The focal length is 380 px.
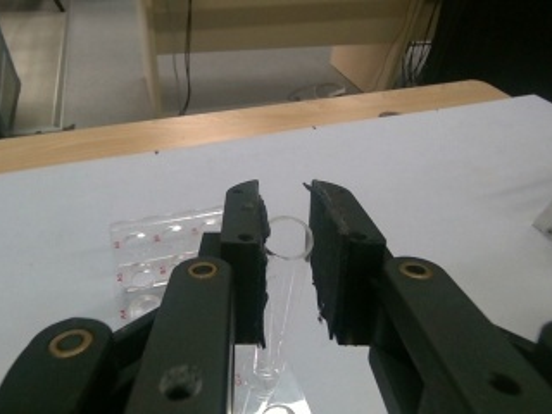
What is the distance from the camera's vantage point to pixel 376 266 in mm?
81

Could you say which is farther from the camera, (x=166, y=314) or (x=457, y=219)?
(x=457, y=219)

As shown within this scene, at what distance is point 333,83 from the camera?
2.158m

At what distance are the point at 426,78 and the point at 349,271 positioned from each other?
1.665m

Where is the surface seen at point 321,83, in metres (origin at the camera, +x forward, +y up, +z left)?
(2.140, 0.696, -0.253)

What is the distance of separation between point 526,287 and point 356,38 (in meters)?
1.574

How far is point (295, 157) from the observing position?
0.430 m

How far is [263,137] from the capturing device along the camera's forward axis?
454mm

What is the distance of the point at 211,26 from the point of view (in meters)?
1.413

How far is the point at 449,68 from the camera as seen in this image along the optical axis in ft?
4.801

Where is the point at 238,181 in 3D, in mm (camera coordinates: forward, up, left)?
(389, 26, 39)

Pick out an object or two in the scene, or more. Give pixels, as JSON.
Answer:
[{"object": "clear test tube", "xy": [280, 285]}]

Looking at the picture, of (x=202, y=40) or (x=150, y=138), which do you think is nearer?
(x=150, y=138)

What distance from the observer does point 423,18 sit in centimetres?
167.7

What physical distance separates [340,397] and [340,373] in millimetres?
16

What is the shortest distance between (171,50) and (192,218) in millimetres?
1395

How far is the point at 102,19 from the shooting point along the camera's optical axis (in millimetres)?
2637

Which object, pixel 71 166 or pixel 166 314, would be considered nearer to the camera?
pixel 166 314
